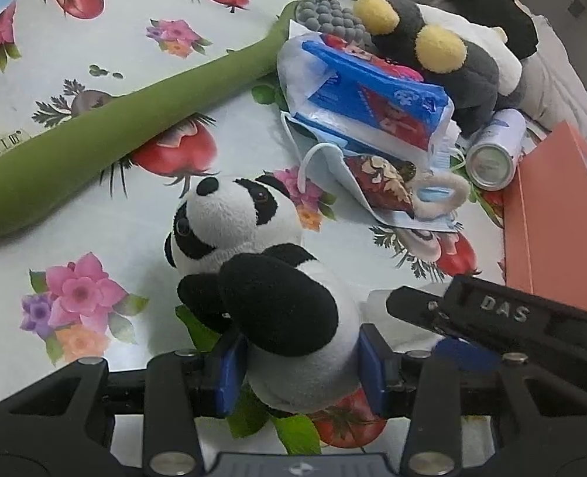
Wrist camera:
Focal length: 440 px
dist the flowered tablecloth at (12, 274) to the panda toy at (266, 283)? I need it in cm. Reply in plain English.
It comes to 14.1 cm.
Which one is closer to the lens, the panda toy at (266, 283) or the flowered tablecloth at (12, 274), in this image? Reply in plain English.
Should be the panda toy.
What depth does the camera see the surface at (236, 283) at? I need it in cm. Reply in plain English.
Roughly 12.3 cm from the viewpoint.
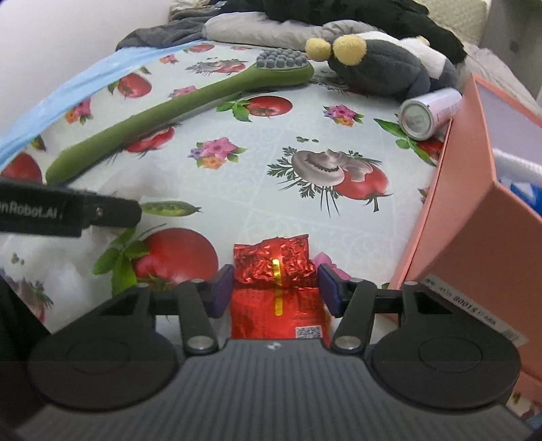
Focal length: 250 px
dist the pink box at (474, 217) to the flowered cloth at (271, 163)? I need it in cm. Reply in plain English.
It comes to 20.7 cm.
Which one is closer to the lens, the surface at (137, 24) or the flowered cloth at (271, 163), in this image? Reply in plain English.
Should be the flowered cloth at (271, 163).
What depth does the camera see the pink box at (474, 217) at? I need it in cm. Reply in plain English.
Roughly 7.9 cm from the viewpoint.
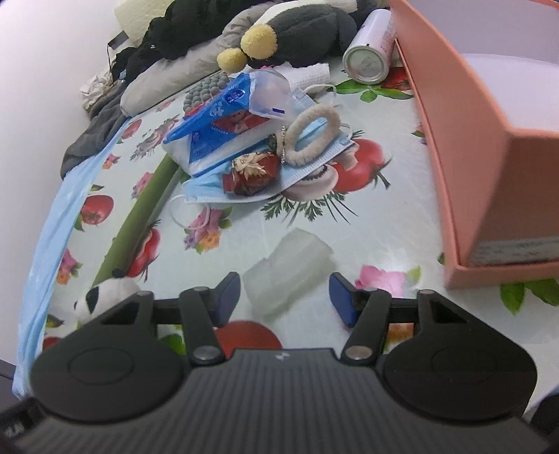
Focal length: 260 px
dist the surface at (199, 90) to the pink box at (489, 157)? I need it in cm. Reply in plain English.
It comes to 40.7 cm.
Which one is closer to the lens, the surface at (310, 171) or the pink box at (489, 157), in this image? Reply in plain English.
Should be the pink box at (489, 157).
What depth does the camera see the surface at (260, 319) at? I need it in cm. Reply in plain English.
Roughly 18.1 cm from the viewpoint.
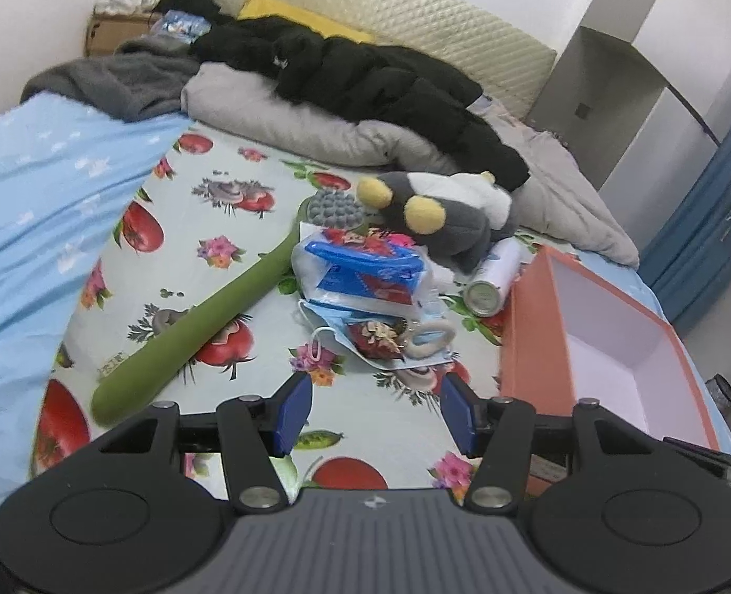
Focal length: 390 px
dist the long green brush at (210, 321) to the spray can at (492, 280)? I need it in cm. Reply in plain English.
It comes to 38.2 cm.
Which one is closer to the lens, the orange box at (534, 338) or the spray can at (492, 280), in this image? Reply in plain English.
Should be the orange box.
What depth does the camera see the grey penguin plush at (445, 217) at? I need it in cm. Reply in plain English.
Roughly 52.0 cm from the viewpoint.
